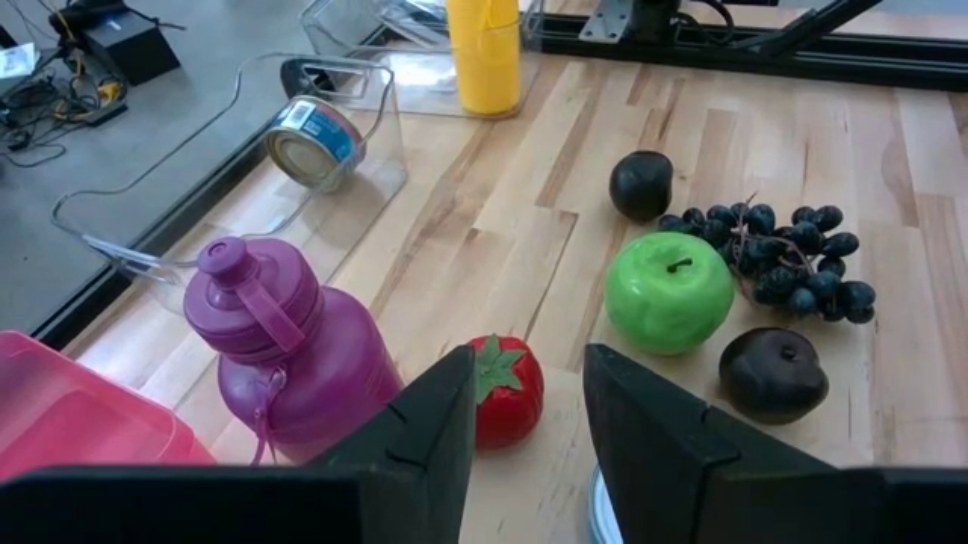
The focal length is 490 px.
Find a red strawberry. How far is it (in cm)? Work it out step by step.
Location: (504, 389)
Endpoints: (503, 336), (512, 445)
Apparent size = √((512 - 503)² + (445 - 336)²) = 109 px
Physical size ≈ 6.3 cm
Depth = focal length × physical size / apparent size = 490 × 6.3 / 109 = 28.3 cm
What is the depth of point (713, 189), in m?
0.45
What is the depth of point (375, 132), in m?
0.56
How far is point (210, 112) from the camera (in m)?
2.43
